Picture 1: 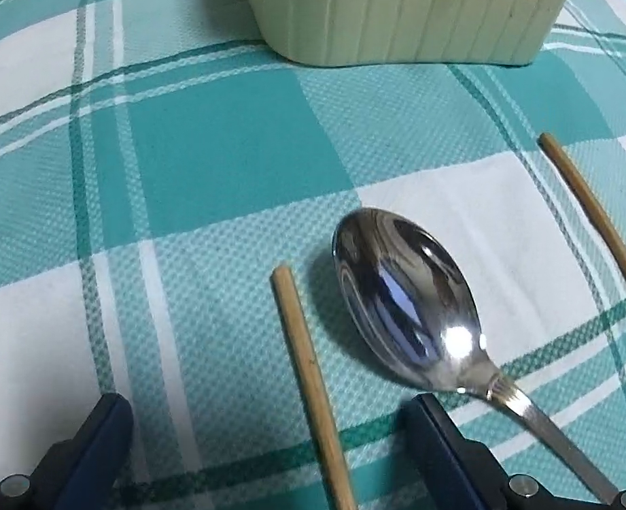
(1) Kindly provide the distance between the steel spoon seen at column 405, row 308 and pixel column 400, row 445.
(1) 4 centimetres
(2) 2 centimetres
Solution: 1
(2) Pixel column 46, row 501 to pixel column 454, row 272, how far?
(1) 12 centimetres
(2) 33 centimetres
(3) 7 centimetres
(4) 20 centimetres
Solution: 1
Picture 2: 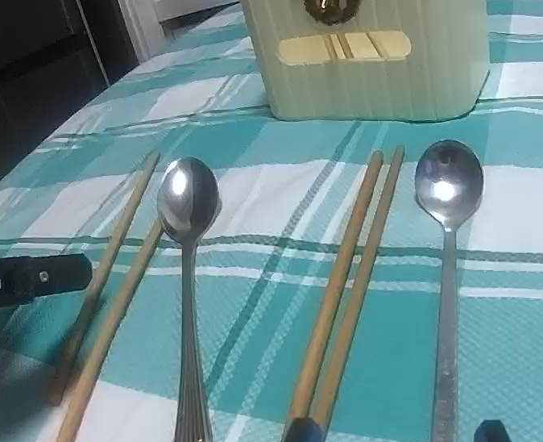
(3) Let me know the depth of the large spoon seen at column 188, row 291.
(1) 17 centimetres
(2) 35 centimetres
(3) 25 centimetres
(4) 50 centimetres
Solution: 3
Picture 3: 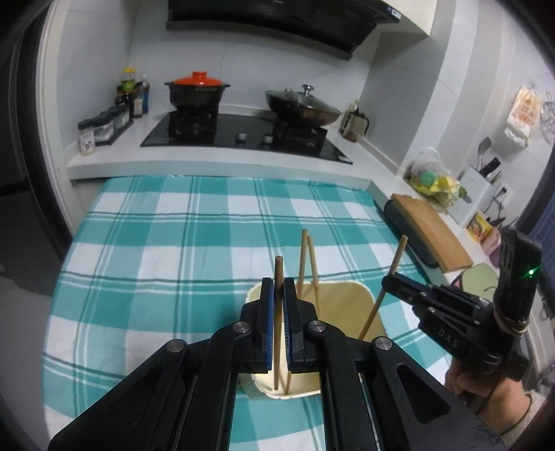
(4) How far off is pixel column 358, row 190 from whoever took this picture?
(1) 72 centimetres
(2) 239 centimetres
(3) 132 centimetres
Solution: 1
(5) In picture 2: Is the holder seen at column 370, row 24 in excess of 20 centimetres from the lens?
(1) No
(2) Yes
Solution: 2
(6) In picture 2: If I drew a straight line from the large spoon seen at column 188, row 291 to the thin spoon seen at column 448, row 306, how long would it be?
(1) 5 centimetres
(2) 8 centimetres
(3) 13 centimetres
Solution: 3
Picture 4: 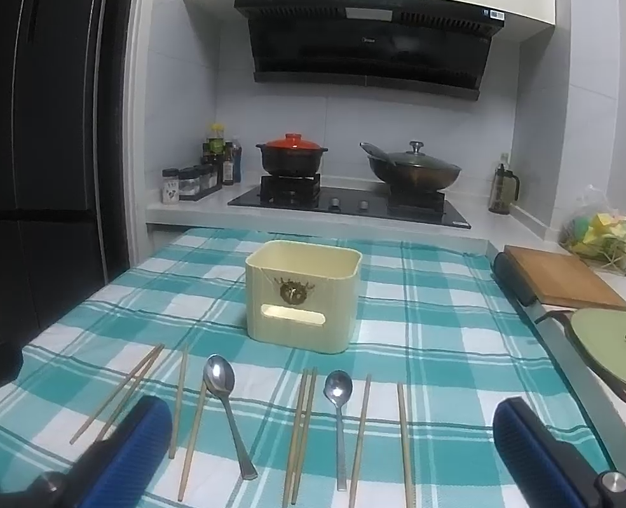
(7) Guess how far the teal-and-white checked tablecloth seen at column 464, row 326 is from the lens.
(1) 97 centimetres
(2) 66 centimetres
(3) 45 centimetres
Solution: 2
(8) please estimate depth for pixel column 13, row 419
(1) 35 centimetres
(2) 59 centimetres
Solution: 1
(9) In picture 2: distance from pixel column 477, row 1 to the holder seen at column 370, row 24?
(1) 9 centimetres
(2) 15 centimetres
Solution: 1
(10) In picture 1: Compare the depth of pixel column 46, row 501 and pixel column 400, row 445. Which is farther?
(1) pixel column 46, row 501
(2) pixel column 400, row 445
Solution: 2
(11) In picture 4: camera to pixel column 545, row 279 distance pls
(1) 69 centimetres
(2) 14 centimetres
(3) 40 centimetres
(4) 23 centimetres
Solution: 1
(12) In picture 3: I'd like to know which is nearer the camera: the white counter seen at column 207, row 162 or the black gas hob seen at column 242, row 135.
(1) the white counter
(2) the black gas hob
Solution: 1
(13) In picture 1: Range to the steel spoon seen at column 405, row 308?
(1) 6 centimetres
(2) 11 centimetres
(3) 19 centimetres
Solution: 2
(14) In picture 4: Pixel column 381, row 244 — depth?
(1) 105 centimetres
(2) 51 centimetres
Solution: 1
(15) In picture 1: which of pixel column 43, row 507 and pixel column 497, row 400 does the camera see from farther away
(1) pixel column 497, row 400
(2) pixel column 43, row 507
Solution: 1
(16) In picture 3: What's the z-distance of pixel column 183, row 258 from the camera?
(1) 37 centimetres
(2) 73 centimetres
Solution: 1
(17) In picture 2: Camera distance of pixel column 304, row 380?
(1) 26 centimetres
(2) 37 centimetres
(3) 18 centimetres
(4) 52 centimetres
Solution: 3
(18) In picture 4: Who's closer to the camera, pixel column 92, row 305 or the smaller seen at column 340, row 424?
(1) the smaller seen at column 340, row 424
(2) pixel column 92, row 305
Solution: 1
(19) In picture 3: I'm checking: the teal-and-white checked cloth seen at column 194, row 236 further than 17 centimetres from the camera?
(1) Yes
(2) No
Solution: 1
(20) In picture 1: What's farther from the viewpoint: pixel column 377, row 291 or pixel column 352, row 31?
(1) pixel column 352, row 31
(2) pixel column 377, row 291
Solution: 1
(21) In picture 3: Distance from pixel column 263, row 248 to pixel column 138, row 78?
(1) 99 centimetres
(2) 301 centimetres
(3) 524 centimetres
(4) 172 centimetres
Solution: 1
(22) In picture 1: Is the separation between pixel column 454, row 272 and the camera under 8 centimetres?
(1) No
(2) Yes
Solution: 1
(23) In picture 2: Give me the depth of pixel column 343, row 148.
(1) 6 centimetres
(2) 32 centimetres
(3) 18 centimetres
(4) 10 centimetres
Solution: 2
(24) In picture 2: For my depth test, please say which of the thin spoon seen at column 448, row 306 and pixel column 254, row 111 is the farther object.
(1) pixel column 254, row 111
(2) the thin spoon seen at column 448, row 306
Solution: 1
